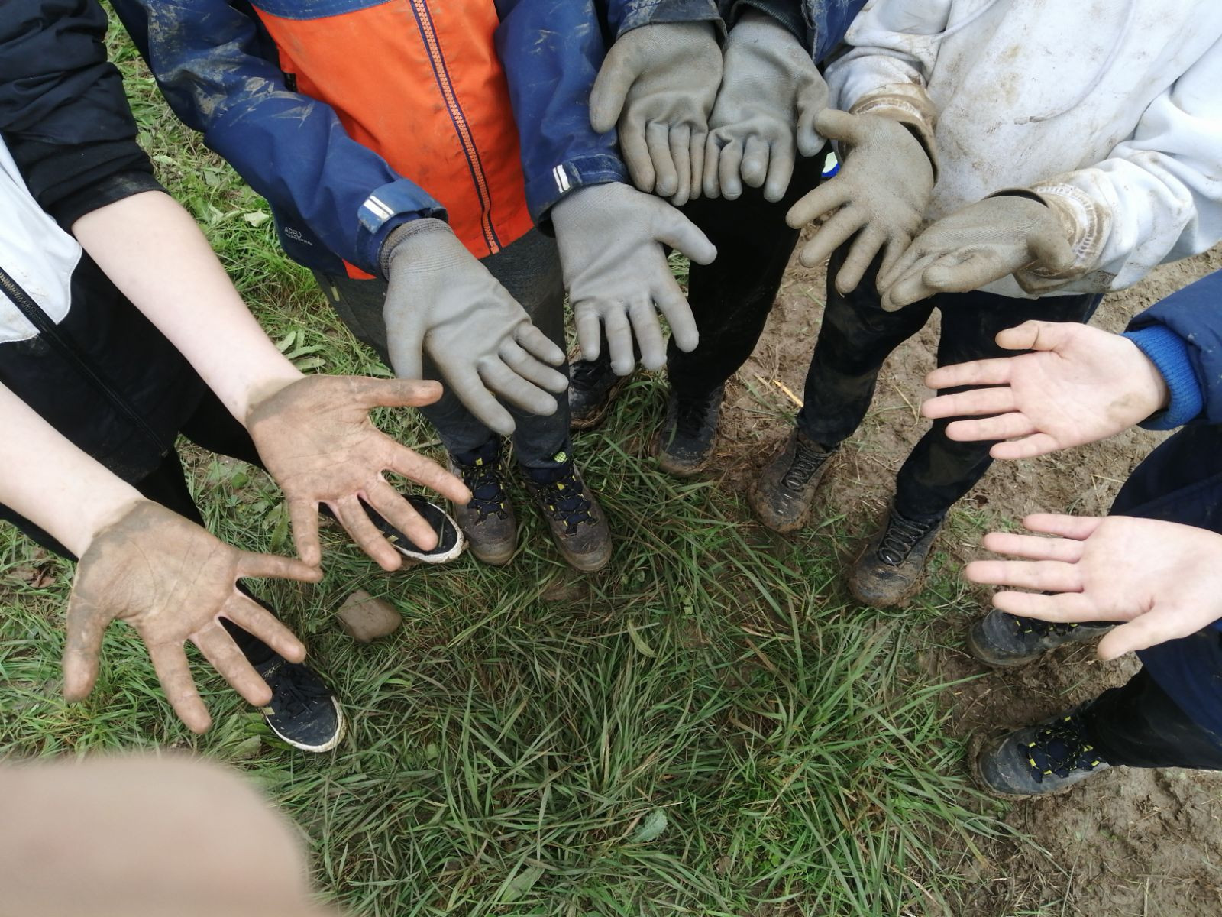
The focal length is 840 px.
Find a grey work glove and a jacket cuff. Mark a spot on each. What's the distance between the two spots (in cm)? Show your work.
Grey work glove: at (464, 327), depth ≈ 72.2 cm
Jacket cuff: at (1173, 376), depth ≈ 65.4 cm
Offset in the image plane ≈ 56.9 cm
Depth offset = 72.2 - 65.4 = 6.8 cm
Distance = √(offset in the image plane² + depth offset²) = √(56.9² + 6.8²) = 57.3 cm
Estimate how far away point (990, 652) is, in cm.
104.7
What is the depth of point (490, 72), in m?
0.702
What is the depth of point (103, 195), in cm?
67.6
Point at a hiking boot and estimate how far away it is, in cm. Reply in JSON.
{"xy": [1023, 637], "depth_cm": 102.2}
